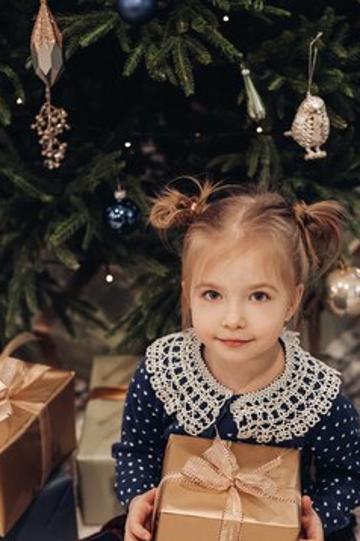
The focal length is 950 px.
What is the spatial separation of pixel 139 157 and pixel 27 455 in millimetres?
594

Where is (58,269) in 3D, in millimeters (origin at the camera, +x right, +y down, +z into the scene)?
(-279, -1, 2197)

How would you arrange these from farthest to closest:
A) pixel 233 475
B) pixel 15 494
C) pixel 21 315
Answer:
1. pixel 21 315
2. pixel 15 494
3. pixel 233 475

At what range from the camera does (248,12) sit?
1517 millimetres

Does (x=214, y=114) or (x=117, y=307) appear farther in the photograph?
(x=117, y=307)

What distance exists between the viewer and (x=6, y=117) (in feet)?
4.69

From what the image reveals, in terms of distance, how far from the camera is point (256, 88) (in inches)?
58.5

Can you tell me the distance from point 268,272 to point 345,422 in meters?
0.26

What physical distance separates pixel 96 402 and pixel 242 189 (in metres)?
0.51

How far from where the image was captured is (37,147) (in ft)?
5.34

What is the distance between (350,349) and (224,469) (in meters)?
0.93

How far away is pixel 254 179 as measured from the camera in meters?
1.61

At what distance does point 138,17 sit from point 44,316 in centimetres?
82

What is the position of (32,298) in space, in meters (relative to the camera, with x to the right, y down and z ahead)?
(-0.24, 0.05, 1.59)

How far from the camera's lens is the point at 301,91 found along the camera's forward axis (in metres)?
1.45

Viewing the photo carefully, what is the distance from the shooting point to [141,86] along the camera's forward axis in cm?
169

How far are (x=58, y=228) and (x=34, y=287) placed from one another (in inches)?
5.3

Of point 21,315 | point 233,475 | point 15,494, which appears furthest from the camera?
point 21,315

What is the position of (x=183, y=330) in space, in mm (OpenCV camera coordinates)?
(5, 86, 1367)

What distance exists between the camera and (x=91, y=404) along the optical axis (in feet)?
5.41

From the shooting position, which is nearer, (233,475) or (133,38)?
(233,475)

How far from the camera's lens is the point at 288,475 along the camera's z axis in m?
1.20

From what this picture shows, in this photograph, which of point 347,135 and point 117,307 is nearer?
point 347,135
